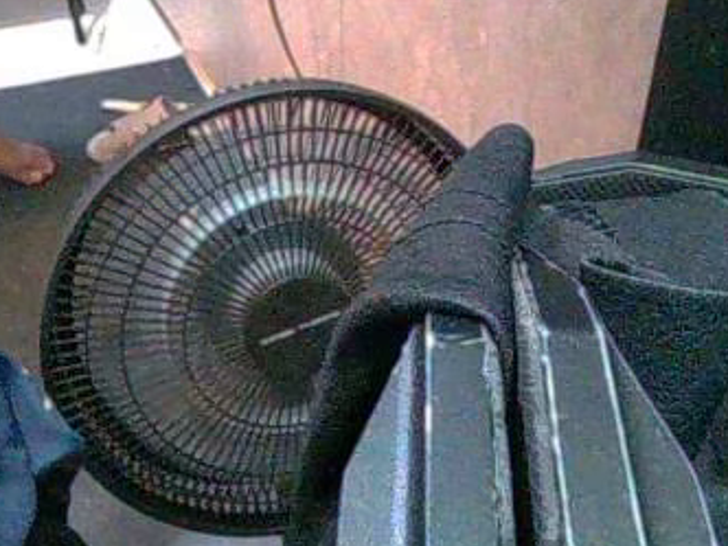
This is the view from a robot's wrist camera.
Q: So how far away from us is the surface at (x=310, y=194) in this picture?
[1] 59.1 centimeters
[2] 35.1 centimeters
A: 1
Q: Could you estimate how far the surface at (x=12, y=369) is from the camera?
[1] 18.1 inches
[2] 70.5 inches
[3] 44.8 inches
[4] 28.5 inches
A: 1
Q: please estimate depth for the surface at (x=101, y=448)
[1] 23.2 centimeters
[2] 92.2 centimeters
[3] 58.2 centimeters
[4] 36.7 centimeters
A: 3
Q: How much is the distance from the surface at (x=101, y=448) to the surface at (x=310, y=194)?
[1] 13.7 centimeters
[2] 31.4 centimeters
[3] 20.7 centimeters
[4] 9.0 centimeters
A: 3
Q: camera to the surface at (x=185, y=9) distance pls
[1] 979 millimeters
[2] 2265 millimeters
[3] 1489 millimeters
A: 3
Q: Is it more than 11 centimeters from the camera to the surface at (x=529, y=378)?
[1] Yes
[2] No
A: 2
